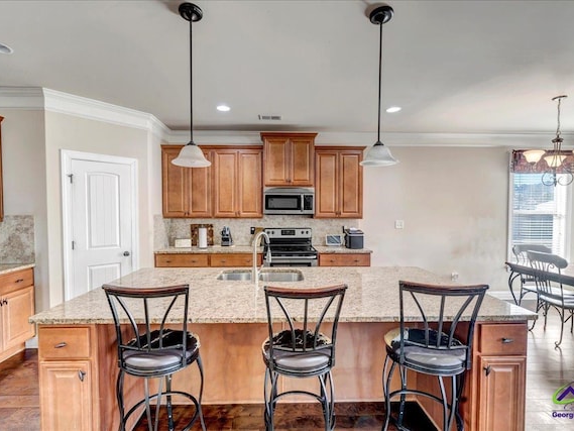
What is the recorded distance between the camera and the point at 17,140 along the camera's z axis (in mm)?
2898

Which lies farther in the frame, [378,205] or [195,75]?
[378,205]

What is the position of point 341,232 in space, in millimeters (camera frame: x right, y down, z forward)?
(842, 267, 4545)

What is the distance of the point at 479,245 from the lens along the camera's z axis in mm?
4692

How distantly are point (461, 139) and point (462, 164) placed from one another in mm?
378

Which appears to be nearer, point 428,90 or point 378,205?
point 428,90

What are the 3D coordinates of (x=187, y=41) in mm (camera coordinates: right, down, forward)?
(-726, -1257, 2091)

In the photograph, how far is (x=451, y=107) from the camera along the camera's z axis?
3.46m

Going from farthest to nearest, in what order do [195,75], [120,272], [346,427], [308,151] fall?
[308,151], [120,272], [195,75], [346,427]

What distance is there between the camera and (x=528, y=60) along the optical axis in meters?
2.37

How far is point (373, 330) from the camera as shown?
2119mm

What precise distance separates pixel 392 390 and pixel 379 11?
8.35ft

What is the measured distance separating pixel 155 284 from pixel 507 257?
5.18 metres

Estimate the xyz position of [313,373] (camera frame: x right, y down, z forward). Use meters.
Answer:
(0.13, 0.81, 1.49)

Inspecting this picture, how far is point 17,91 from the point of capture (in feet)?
9.29

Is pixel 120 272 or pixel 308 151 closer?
pixel 120 272

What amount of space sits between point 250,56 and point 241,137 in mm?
2167

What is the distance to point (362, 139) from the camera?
452cm

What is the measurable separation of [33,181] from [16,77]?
97cm

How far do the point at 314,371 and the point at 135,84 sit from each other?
9.48 ft

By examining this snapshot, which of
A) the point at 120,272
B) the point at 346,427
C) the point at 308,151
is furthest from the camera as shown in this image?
the point at 308,151

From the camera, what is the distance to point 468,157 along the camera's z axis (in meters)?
4.65

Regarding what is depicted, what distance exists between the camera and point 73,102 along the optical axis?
3052 millimetres
